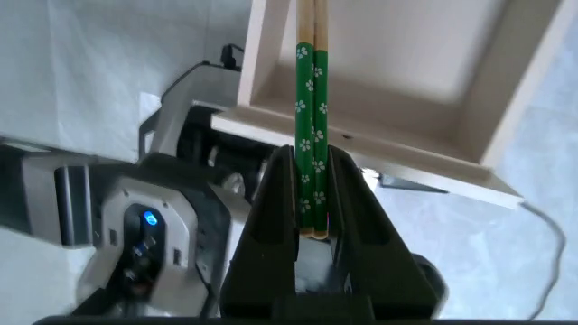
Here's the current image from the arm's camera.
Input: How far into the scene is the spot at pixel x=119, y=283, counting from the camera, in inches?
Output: Approximately 15.6 in.
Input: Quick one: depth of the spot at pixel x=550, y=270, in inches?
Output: About 34.1 in from the camera.
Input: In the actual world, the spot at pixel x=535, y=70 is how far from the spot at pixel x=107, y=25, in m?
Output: Looks like 1.109 m.
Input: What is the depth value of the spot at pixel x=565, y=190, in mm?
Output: Roughly 784 mm from the viewpoint.
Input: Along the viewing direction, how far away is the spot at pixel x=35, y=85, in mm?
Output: Estimated at 1004 mm.
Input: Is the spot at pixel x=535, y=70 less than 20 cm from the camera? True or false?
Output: false
